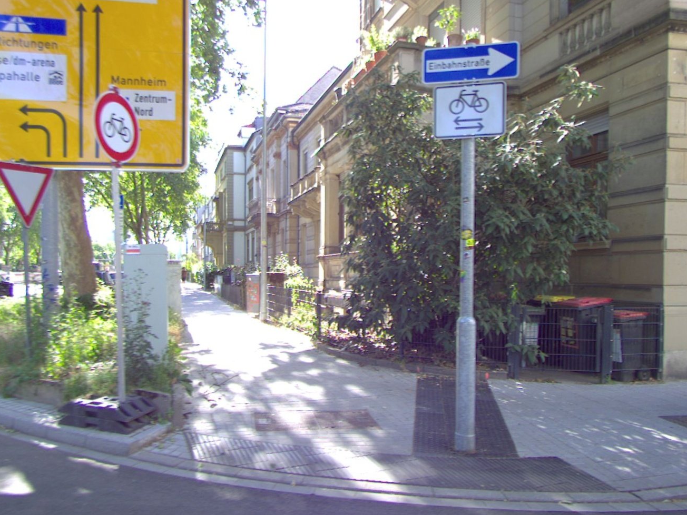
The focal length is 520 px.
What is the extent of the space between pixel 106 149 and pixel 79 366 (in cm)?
230

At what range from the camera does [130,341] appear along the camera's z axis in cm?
522

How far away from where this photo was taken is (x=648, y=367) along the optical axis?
24.6ft

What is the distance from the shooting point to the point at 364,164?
6.94 metres

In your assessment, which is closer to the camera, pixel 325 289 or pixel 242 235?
pixel 325 289

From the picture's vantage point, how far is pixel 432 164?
26.9ft

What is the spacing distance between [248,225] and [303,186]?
18.9m

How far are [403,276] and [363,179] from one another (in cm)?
156

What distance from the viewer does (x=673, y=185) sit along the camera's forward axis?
7674 mm

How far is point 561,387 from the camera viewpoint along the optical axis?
6577mm

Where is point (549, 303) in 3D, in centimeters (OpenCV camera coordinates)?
(279, 61, 726)

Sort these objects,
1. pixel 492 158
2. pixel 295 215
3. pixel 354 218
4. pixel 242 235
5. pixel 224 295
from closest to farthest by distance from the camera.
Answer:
1. pixel 492 158
2. pixel 354 218
3. pixel 224 295
4. pixel 295 215
5. pixel 242 235

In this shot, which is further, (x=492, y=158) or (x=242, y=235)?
(x=242, y=235)

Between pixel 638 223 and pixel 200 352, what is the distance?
694 cm

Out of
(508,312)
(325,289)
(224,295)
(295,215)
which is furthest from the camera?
(295,215)

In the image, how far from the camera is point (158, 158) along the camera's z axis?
7720 millimetres

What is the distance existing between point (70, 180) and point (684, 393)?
1125 centimetres

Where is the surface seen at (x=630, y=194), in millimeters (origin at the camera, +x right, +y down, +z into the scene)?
(4207, -883, 8038)

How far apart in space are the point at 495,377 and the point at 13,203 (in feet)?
21.0

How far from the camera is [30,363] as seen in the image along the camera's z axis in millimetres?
5644

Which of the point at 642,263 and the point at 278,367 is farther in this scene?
the point at 642,263

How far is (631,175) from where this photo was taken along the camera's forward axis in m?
8.03

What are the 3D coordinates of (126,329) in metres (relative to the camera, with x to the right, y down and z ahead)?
(-2.36, 0.75, 5.44)
